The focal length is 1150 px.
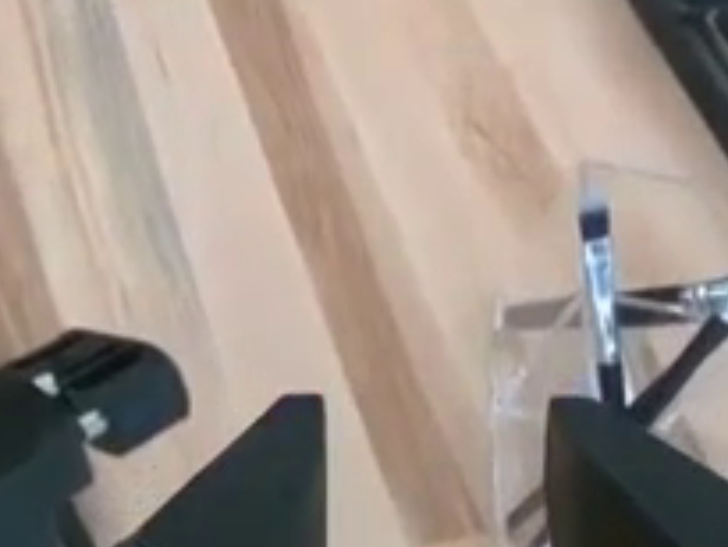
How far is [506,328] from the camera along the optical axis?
44.3cm

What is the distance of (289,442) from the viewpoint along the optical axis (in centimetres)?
9.3

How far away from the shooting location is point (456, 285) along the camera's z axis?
17.65 inches

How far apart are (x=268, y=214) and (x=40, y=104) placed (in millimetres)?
98

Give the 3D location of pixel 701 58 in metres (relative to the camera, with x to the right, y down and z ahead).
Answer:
(0.162, -0.104, 0.557)

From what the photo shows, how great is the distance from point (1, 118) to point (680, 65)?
1.068 ft

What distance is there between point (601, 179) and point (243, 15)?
17.3 centimetres

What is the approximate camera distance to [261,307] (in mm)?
415

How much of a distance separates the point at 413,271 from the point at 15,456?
0.243 metres

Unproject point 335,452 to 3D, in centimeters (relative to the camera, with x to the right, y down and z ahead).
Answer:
(-1.0, 6.0, 39.0)

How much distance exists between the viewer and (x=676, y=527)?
0.078 meters

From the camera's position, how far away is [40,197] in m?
0.414

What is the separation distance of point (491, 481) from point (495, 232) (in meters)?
0.112

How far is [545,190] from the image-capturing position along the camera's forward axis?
1.622ft

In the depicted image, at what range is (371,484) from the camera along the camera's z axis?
1.272ft

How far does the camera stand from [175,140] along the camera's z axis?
44.9 cm

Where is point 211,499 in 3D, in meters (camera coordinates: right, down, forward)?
(-0.011, 0.016, 0.081)

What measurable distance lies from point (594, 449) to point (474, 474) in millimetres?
315
